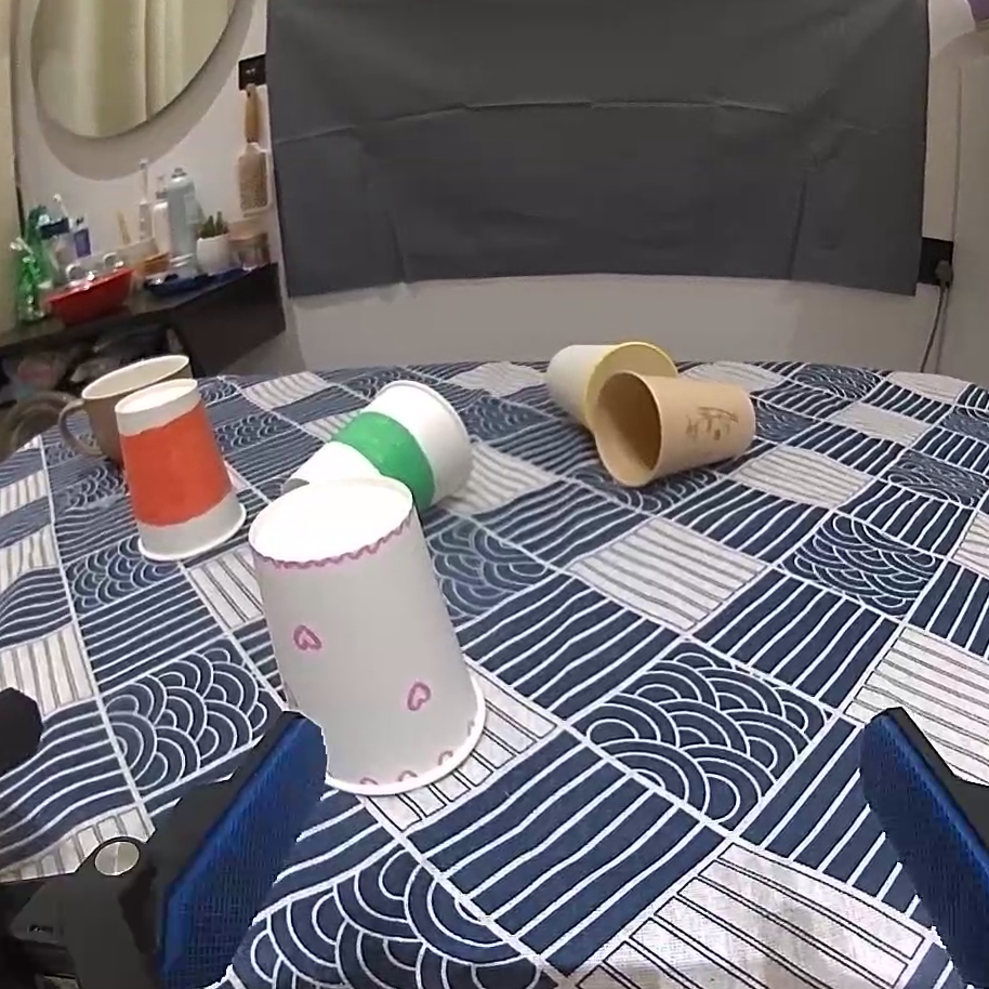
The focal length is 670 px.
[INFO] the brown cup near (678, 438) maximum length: 10 cm.
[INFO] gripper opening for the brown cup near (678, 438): 6 cm.
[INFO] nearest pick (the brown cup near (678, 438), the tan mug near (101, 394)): The brown cup.
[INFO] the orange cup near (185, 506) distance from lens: 33 cm.
